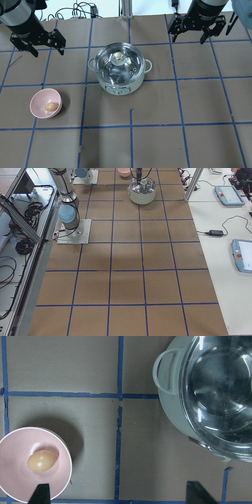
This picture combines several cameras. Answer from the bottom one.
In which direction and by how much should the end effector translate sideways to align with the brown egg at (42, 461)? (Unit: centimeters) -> left 12.7 cm
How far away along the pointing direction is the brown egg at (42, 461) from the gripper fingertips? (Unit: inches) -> 10.9 in
